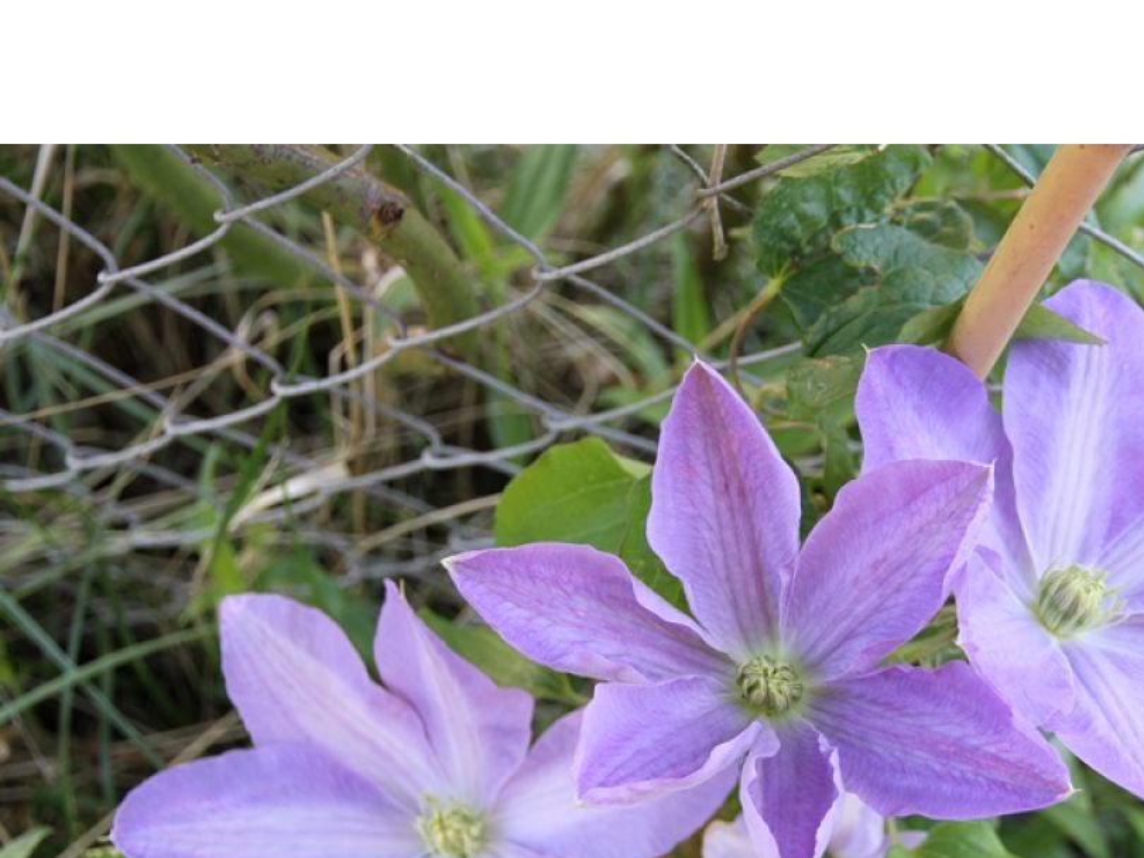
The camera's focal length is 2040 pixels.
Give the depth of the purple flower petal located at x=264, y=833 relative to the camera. 46 cm
